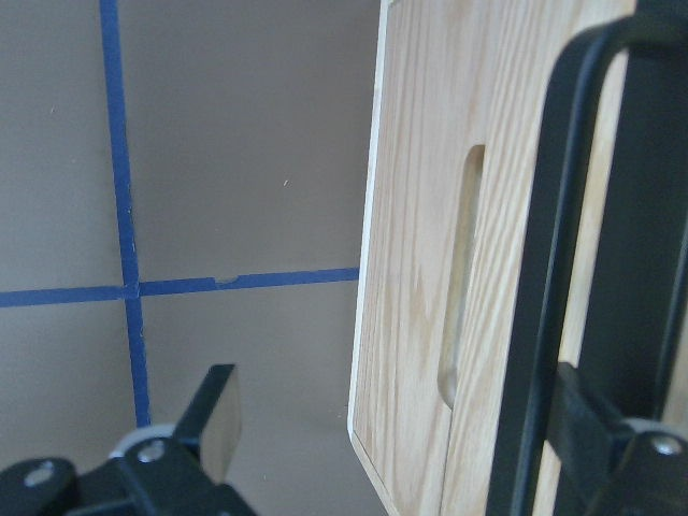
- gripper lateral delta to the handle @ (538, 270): right by 35 mm
